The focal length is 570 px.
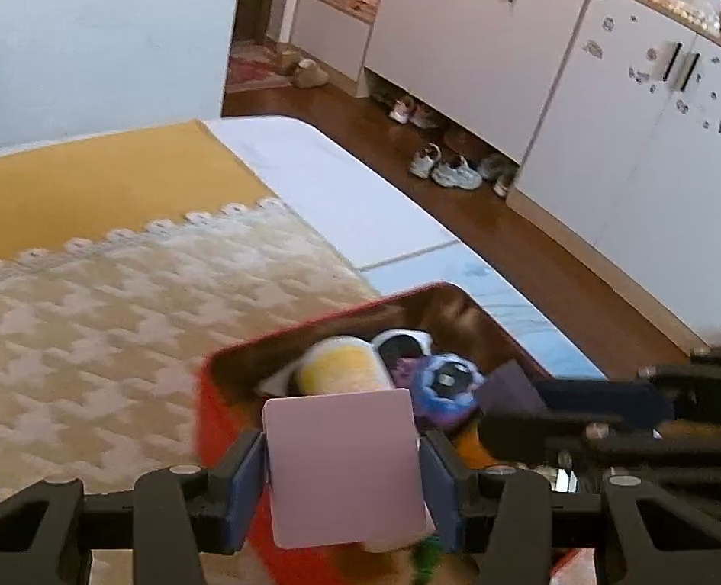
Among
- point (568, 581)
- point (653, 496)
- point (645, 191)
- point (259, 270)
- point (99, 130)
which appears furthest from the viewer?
point (645, 191)

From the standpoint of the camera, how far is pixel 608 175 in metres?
1.846

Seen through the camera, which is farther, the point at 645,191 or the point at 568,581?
the point at 645,191

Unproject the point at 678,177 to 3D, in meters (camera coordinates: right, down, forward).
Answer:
(1.044, -0.382, 1.641)

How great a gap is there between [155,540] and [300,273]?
0.367 metres

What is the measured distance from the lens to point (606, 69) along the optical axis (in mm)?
1726

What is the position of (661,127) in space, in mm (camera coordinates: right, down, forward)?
(990, -545, 1640)

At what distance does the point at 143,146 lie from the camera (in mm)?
522

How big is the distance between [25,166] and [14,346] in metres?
0.225

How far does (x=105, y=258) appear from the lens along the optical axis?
1.295 ft

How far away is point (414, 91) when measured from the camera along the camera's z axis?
2430mm

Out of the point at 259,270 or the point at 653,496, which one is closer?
the point at 653,496

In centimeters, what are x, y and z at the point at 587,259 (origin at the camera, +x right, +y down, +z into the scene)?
(83.9, -12.4, 199.3)

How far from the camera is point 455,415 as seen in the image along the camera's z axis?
301mm

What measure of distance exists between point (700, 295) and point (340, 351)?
1.811 metres

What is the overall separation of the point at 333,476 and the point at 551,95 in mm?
2062

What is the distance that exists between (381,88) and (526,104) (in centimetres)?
90.7

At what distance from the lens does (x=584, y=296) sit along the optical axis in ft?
6.130

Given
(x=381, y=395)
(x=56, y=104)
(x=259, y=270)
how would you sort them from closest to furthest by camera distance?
(x=381, y=395), (x=259, y=270), (x=56, y=104)

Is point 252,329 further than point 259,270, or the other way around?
point 259,270

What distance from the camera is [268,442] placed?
14.6cm

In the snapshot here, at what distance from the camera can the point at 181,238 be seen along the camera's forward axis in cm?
43.4

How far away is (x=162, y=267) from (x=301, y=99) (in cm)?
235.7
